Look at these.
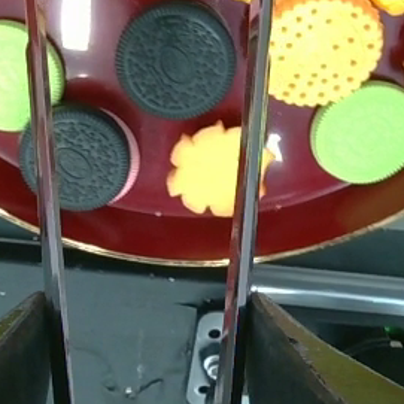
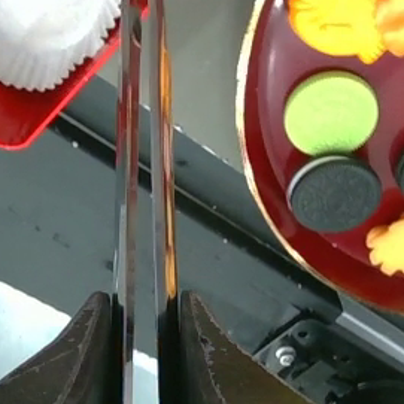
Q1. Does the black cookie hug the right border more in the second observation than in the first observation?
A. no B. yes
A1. B

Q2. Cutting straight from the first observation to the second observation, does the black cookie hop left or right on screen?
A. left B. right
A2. B

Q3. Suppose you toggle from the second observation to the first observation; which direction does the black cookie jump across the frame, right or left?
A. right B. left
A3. B

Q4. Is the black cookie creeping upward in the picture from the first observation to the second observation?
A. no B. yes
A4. A

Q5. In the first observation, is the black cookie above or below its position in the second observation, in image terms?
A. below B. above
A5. B

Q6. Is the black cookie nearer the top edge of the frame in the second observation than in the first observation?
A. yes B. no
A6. B

